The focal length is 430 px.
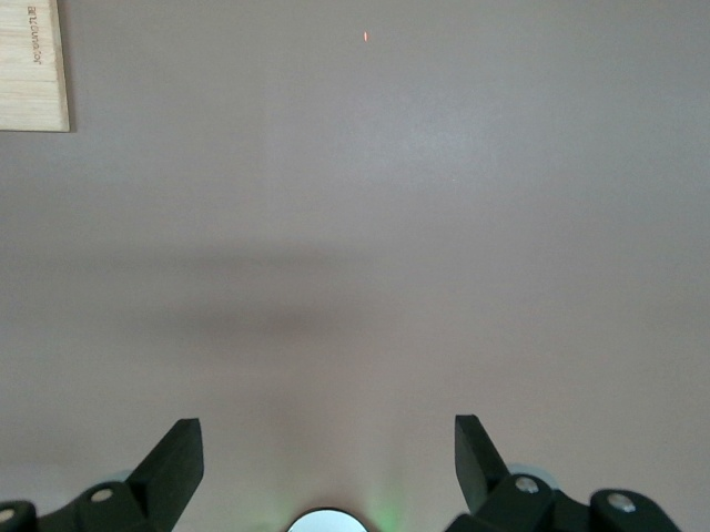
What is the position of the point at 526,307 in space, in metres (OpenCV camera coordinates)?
(0.257, 0.061, 0.652)

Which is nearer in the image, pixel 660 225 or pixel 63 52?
pixel 63 52

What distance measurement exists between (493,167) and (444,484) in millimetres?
516

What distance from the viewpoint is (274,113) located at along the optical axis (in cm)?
60.1

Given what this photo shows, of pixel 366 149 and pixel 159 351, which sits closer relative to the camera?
pixel 366 149

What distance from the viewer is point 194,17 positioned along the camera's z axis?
57.8 centimetres

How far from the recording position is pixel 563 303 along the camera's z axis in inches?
25.58

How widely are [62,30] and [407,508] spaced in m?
0.888

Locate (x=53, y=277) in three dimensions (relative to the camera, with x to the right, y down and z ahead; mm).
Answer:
(-463, 15, 648)

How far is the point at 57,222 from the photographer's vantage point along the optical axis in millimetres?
632

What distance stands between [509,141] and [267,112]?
1.128 feet

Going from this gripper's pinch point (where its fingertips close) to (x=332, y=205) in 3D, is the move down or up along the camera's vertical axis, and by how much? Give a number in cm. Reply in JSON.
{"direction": "up", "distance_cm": 15.0}

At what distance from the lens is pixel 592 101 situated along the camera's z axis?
59.5cm

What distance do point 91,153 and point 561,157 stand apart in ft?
2.215

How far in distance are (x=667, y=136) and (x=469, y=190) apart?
28.7 centimetres

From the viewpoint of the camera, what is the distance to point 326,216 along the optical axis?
62.8cm

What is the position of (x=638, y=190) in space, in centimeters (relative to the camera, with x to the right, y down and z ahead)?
(40.7, -11.3, 61.7)

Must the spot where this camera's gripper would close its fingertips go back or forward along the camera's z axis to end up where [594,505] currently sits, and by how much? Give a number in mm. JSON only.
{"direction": "back", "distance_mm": 66}

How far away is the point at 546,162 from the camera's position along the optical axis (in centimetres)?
61.1

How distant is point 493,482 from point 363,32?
0.602 m

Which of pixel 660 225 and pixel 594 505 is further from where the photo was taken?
pixel 660 225

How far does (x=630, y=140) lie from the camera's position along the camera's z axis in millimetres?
604

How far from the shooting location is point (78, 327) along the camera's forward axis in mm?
662

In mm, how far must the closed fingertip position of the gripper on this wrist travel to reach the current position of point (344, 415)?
552

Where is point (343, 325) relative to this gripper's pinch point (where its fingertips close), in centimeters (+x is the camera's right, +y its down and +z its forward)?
(-1.1, 2.8, 49.5)
